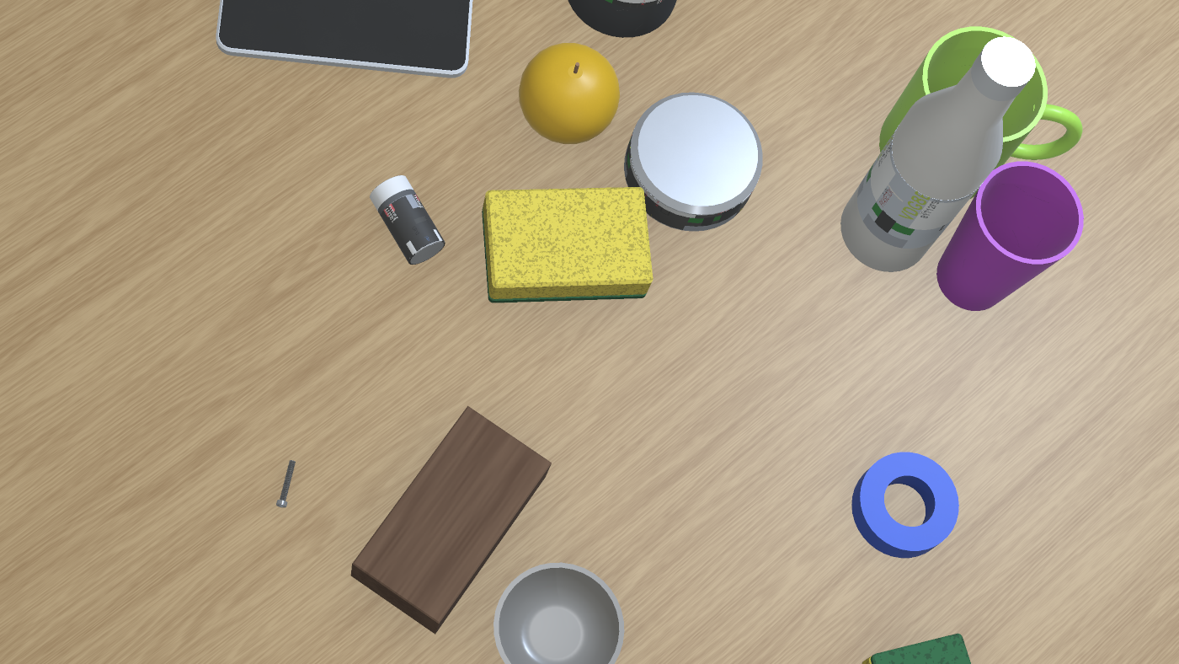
the can at <693, 161>, width
Tell me briefly.
My estimate is 84 mm.
What distance is the bolt at <286, 485> from the camera at? Tell me briefly.
I'd estimate 1109 mm.
What distance separates the bottle at <935, 161> from the bowl at <558, 618>? Tell me briefly.
Best guess: 343 mm.
